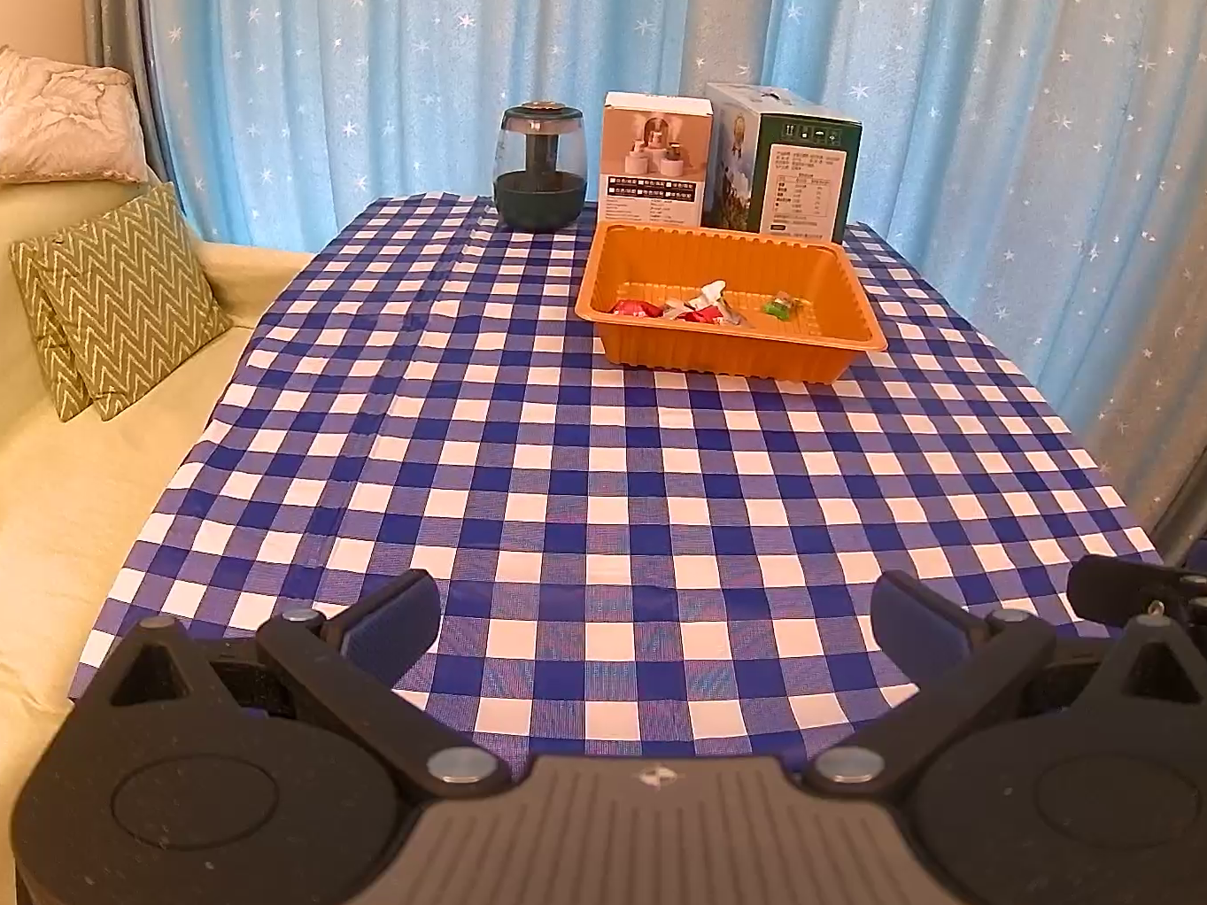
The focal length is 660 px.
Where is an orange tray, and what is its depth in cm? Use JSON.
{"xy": [656, 264], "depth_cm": 71.4}
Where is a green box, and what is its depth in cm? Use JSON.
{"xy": [785, 156], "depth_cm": 69.9}
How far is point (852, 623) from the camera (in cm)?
38.4
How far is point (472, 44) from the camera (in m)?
0.99
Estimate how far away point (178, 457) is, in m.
0.89
